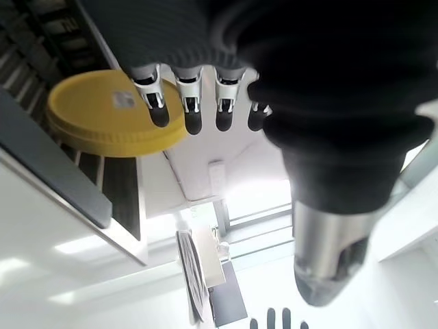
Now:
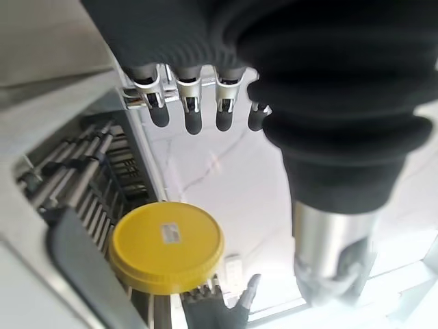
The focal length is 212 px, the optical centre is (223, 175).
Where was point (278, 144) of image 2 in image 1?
on the gripper
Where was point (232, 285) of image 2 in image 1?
[216, 190]
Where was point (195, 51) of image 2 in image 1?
on the gripper
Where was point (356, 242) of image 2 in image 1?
on the gripper
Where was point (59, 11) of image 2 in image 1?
out of view
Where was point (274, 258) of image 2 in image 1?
[257, 166]
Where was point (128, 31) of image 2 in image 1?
on the gripper
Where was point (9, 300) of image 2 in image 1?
out of view
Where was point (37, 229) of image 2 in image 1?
out of view
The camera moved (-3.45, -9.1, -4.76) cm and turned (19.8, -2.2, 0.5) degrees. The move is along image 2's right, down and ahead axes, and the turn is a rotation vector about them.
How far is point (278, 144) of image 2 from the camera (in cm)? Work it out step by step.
Match in image 1: it moves with the camera, so can't triangulate
Depth by eye: about 6.7 cm
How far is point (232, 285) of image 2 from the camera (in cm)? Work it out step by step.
Match in image 1: (216, 190)
Lens distortion: small
Corrected for the turn = (216, 190) rotated by (-19.8, 2.2, -0.5) degrees = (224, 269)
Shift in y = 269 - 285 = -16 px
Pixels from centre = 269 - 175 = 94 px
Depth = (focal length * move down - pixels from centre * move ahead) / shift = (212 * (-9.1) - 94 * (-4.76)) / (-16) = (-1929.2 - (-447.44)) / (-16) = -1481.76 / (-16) = 92.6 cm
